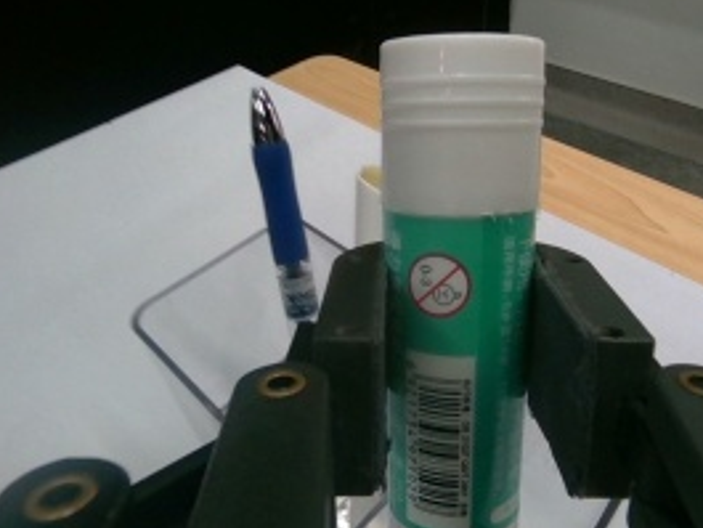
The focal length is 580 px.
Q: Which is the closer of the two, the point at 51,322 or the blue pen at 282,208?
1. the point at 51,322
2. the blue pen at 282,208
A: 2. the blue pen at 282,208
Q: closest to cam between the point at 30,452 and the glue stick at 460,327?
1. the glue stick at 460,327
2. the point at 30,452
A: 1. the glue stick at 460,327
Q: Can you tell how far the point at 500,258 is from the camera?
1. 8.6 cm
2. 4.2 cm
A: 1. 8.6 cm
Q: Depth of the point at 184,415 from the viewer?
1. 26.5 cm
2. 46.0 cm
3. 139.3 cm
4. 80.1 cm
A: 1. 26.5 cm
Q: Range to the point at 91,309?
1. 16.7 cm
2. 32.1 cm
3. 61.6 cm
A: 2. 32.1 cm
